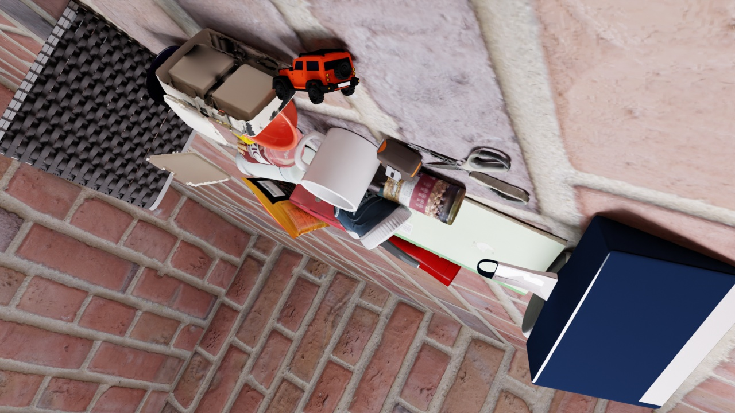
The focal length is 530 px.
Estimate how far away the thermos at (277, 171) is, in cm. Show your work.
Edge pixels: (234, 162), (314, 155)
True size across the line of sight ≈ 15.3 cm
Apparent size = √((314 − 234)² + (162 − 155)²) = 80 px
Distance from the camera = focal length × true size ÷ apparent size = 530 × 15.3 ÷ 80 = 101.4 cm
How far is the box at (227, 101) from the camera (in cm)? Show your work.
Edge pixels: (187, 40), (228, 178)
True size across the line of sight ≈ 17.0 cm
Apparent size = √((228 − 187)² + (178 − 40)²) = 144 px
Distance from the camera = focal length × true size ÷ apparent size = 530 × 17.0 ÷ 144 = 62.6 cm
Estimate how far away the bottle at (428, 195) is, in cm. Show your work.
Edge pixels: (387, 178), (459, 208)
True size across the line of sight ≈ 11.2 cm
Apparent size = √((459 − 387)² + (208 − 178)²) = 78 px
Distance from the camera = focal length × true size ÷ apparent size = 530 × 11.2 ÷ 78 = 76.1 cm
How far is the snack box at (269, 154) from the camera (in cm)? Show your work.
Edge pixels: (237, 146), (303, 136)
True size across the line of sight ≈ 11.2 cm
Apparent size = √((303 − 237)² + (146 − 136)²) = 67 px
Distance from the camera = focal length × true size ÷ apparent size = 530 × 11.2 ÷ 67 = 88.6 cm
